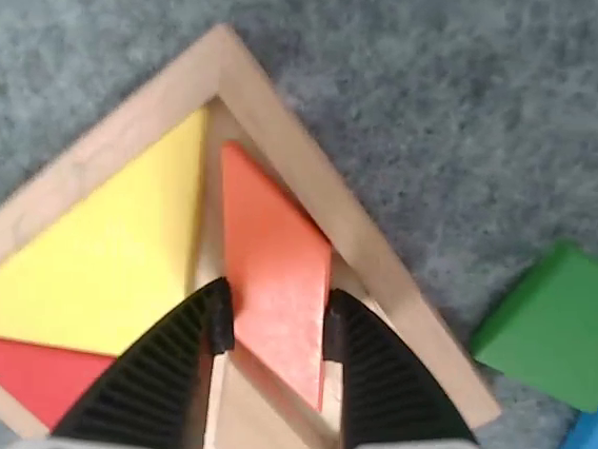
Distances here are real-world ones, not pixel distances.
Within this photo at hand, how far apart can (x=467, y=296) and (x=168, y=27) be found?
0.10 metres

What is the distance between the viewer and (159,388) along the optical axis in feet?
0.29

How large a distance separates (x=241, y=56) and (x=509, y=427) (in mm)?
128

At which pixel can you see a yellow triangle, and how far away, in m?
(107, 269), 0.119 m

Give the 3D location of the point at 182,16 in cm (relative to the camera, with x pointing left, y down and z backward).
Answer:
(2.5, -4.5, -10.3)

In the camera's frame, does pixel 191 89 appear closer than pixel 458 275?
Yes

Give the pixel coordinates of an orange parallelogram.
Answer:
[270,258]

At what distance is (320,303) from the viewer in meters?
0.12

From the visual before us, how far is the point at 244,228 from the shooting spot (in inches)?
4.52

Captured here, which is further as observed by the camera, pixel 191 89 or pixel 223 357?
pixel 223 357

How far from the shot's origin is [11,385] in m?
0.13

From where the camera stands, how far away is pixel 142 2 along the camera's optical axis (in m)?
0.10

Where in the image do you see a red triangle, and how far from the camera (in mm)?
(22, 377), 132 mm

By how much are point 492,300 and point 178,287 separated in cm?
8.1

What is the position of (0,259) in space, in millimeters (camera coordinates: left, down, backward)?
(75, 9, -119)

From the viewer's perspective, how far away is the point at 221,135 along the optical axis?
0.361 ft

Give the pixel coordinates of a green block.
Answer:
(559, 332)

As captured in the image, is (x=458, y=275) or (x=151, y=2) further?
(x=458, y=275)

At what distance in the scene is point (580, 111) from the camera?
10.5 centimetres

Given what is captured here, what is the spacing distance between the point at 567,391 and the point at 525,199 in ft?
0.17

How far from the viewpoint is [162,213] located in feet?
0.37
